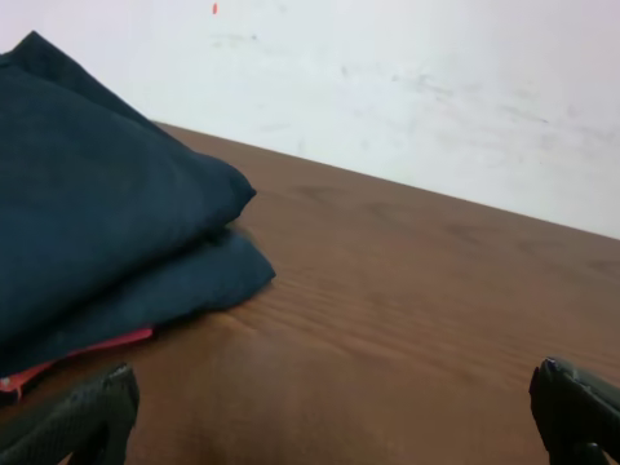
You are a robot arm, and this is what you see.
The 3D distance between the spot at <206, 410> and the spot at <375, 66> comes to 43.8 centimeters.
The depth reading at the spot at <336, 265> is 41.1 centimeters.
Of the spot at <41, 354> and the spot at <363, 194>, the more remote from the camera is the spot at <363, 194>.
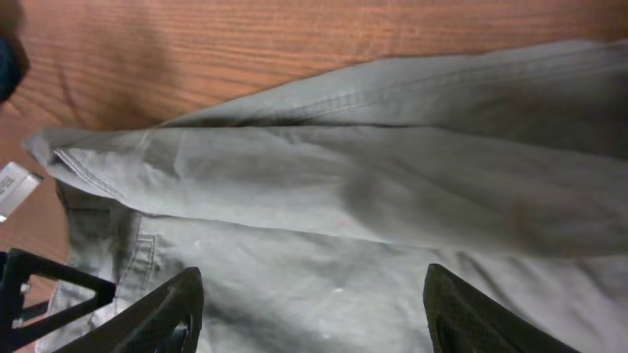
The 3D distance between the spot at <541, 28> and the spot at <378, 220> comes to 15.6 centimeters.
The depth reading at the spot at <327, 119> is 24.1 centimeters.
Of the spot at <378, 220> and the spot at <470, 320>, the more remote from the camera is the spot at <378, 220>.
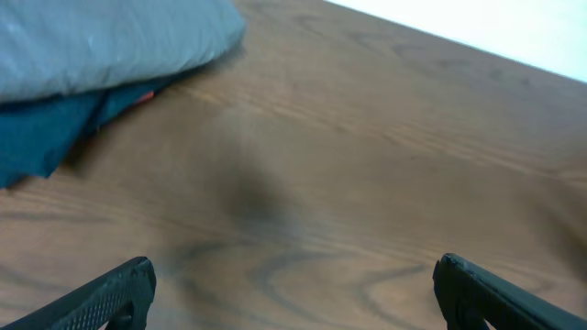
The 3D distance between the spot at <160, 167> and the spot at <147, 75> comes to 10.0 centimeters.
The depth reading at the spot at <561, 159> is 55.8 centimeters.
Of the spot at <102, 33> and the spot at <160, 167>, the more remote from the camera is the spot at <160, 167>.
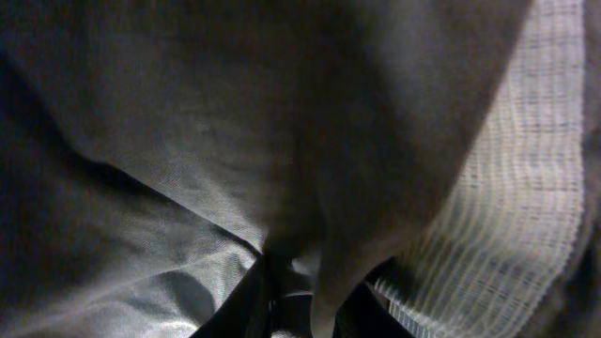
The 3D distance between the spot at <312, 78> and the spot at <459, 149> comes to 4.3 centimeters.
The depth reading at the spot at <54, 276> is 11.9 centimeters.
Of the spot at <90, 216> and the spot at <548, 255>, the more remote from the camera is the spot at <90, 216>.
